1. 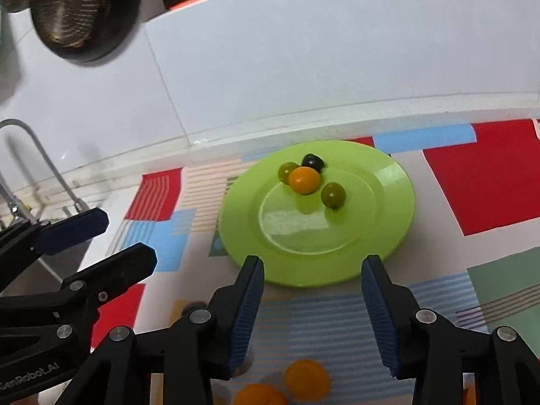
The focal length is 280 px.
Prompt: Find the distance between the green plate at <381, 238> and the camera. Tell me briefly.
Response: About 26.3 centimeters from the camera.

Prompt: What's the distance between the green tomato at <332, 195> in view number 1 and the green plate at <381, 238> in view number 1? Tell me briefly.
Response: ~7.2 centimeters

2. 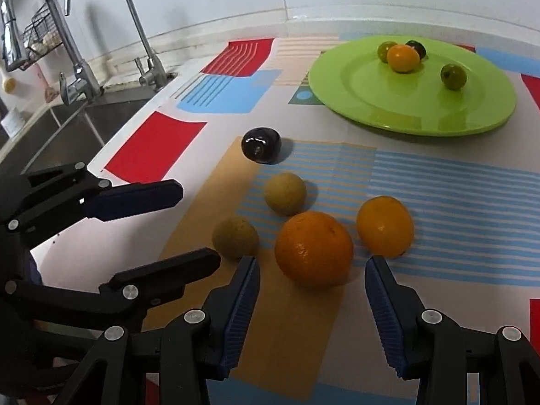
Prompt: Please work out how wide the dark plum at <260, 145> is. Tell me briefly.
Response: My estimate is 3.2 centimeters.

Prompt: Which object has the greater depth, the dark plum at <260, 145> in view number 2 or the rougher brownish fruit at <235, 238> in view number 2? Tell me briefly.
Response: The dark plum.

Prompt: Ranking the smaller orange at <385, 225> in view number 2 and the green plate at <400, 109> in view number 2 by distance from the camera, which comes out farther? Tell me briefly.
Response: Farther: the green plate

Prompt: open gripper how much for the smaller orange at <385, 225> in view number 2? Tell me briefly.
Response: Best guess: 3.0 centimeters.

